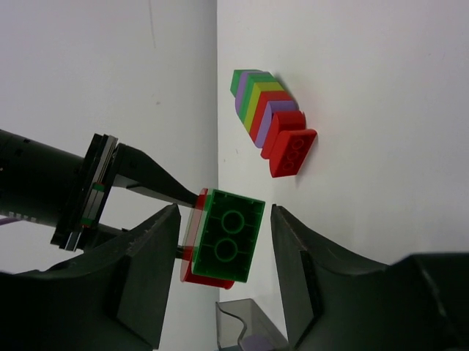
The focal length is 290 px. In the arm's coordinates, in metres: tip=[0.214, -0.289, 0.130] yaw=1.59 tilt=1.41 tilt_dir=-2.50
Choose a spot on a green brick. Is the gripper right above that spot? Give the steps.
Green brick: pixel (231, 217)
Spot straight below the gripper: (414, 205)
Error right in the picture ≈ -0.008 m
Error up in the picture ≈ -0.004 m
Picture right, in the arm's axes = (cos(yaw), sin(yaw)) = (cos(1.59), sin(1.59)) = (-0.019, 1.000)
Picture up, in the arm's axes = (-sin(yaw), cos(yaw)) = (-1.000, -0.019)
Move = error right × picture right + error up × picture up = -0.008 × (-0.019, 1.000) + (-0.004) × (-1.000, -0.019) = (0.004, -0.008) m
New position = tip + move = (0.214, -0.289) + (0.004, -0.008) = (0.218, -0.297) m
Distance to move = √(0.004² + (-0.008)²) = 0.009 m
Lined up (within 0.02 m)? 0.009 < 0.02, so yes
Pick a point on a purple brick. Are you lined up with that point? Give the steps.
Purple brick: pixel (274, 106)
Spot straight below the gripper: (414, 205)
Error right in the picture ≈ -0.133 m
Error up in the picture ≈ 0.102 m
Picture right, in the arm's axes = (cos(yaw), sin(yaw)) = (cos(1.59), sin(1.59)) = (-0.019, 1.000)
Picture up, in the arm's axes = (-sin(yaw), cos(yaw)) = (-1.000, -0.019)
Move = error right × picture right + error up × picture up = -0.133 × (-0.019, 1.000) + 0.102 × (-1.000, -0.019) = (-0.099, -0.135) m
New position = tip + move = (0.214, -0.289) + (-0.099, -0.135) = (0.115, -0.424) m
Distance to move = √((-0.099)² + (-0.135)²) = 0.167 m
Lined up (within 0.02 m)? 0.167 ≥ 0.02, so no
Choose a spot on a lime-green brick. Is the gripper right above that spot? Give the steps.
Lime-green brick: pixel (237, 73)
Spot straight below the gripper: (414, 205)
Error right in the picture ≈ -0.203 m
Error up in the picture ≈ 0.164 m
Picture right, in the arm's axes = (cos(yaw), sin(yaw)) = (cos(1.59), sin(1.59)) = (-0.019, 1.000)
Picture up, in the arm's axes = (-sin(yaw), cos(yaw)) = (-1.000, -0.019)
Move = error right × picture right + error up × picture up = -0.203 × (-0.019, 1.000) + 0.164 × (-1.000, -0.019) = (-0.160, -0.206) m
New position = tip + move = (0.214, -0.289) + (-0.160, -0.206) = (0.054, -0.495) m
Distance to move = √((-0.160)² + (-0.206)²) = 0.261 m
Lined up (within 0.02 m)? 0.261 ≥ 0.02, so no
